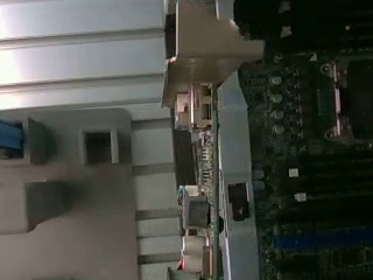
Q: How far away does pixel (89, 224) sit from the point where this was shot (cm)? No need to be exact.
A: It's 40 cm away.
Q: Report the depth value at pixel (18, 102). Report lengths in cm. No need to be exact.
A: It's 40 cm away.
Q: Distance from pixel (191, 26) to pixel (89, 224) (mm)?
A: About 298 mm apart.
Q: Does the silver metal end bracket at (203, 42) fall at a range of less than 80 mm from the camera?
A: no
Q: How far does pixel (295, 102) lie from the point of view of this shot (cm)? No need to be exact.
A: That's 40 cm.
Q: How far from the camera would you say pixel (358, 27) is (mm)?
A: It's 405 mm away.
